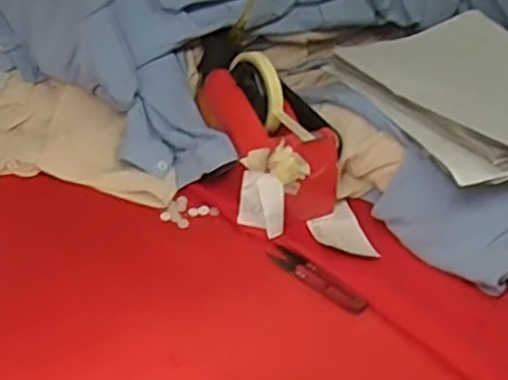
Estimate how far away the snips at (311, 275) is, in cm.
62.3
